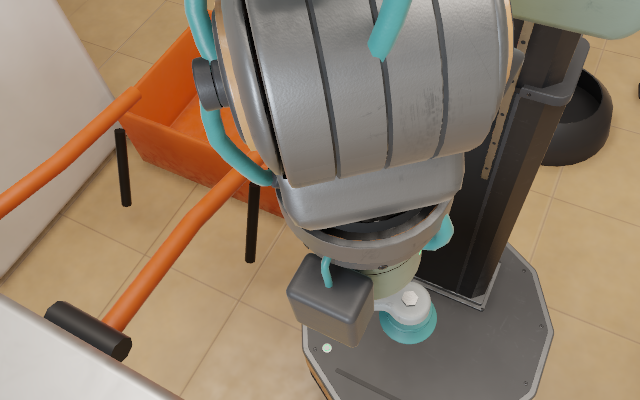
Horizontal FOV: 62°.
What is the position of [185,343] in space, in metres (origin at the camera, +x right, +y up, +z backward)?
(-0.374, -0.399, -1.467)

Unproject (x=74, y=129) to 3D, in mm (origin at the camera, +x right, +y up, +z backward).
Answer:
(-775, 222, -1667)

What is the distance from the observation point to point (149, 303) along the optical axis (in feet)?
5.063

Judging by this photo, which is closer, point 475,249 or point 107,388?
point 107,388

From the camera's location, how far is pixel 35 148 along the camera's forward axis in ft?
5.120

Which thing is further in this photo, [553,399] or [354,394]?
[553,399]

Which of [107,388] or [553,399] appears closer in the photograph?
[107,388]

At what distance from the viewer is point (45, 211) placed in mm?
1677

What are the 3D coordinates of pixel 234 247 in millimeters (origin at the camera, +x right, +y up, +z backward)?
(-262, -146, -1618)

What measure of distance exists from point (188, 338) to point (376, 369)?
1.960ft

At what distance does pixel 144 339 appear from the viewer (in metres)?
1.485

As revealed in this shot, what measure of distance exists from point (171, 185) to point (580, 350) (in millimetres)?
1312

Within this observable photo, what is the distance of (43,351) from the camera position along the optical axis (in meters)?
0.629

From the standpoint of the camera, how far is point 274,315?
148.7 cm

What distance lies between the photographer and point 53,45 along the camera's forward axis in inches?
58.82

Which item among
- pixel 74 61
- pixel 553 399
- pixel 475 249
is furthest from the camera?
pixel 74 61

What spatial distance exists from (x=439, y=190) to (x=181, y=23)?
7.432ft

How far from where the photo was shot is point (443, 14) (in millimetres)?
120

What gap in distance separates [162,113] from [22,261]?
64.9cm

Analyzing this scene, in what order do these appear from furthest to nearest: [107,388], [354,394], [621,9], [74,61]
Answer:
[74,61]
[354,394]
[107,388]
[621,9]

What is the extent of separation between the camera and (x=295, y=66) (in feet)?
0.393

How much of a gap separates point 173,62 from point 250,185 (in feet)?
2.355

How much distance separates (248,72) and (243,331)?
4.649ft
